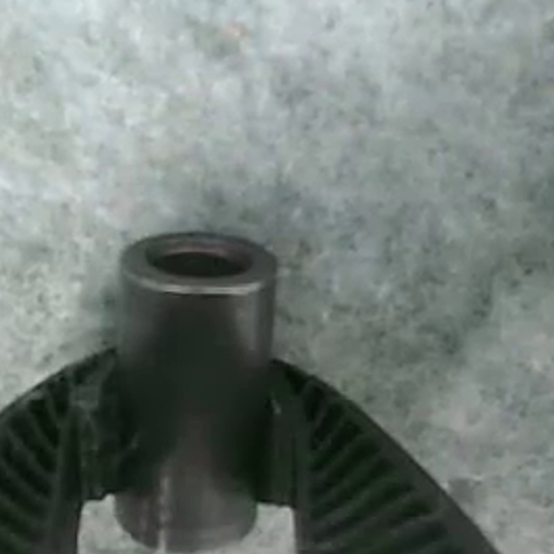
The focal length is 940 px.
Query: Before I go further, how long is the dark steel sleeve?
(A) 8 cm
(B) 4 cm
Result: (B)
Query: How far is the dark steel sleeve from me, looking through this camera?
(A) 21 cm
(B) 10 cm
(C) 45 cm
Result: (B)
